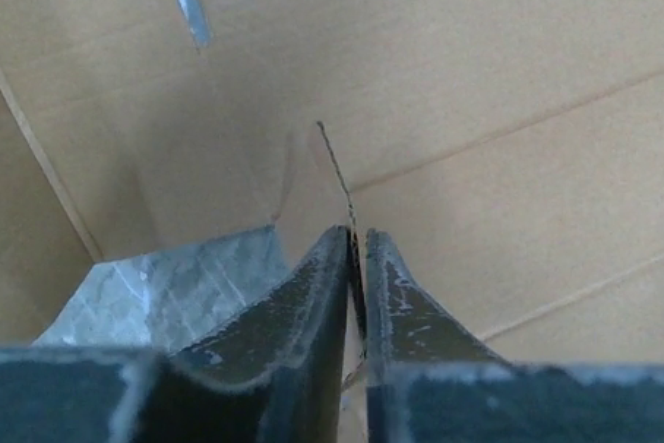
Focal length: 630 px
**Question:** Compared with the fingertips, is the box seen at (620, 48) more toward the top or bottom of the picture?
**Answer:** Top.

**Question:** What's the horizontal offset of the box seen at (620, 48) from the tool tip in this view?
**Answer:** Right by 9.5 cm.

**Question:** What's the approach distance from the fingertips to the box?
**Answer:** 10.6 cm.

